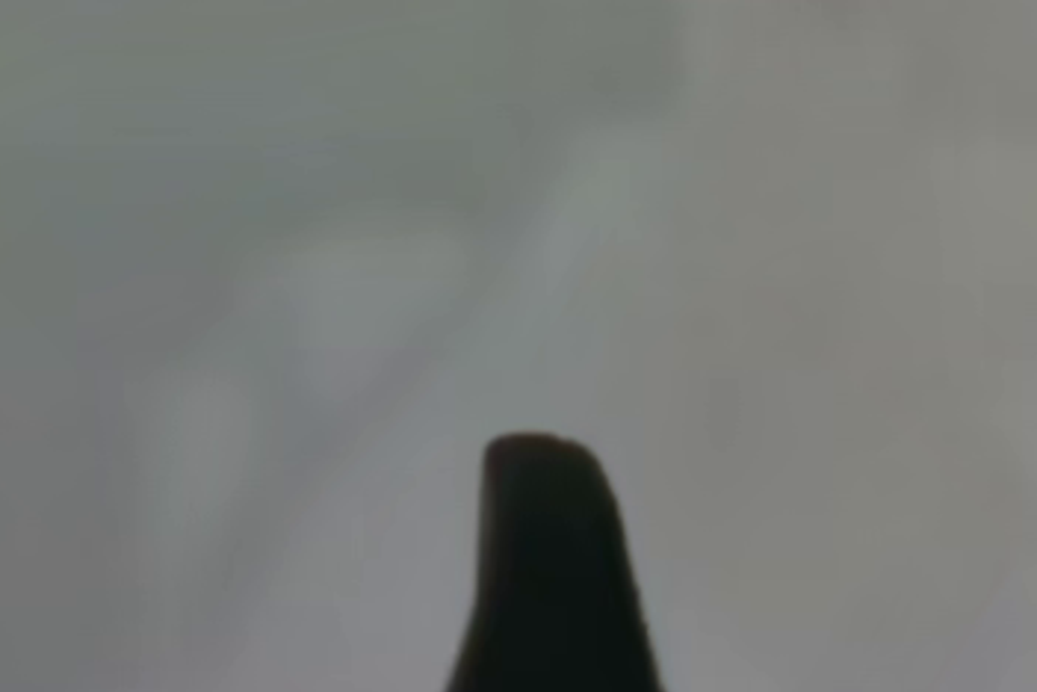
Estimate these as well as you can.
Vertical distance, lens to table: 31 cm
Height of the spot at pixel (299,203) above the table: 0 cm
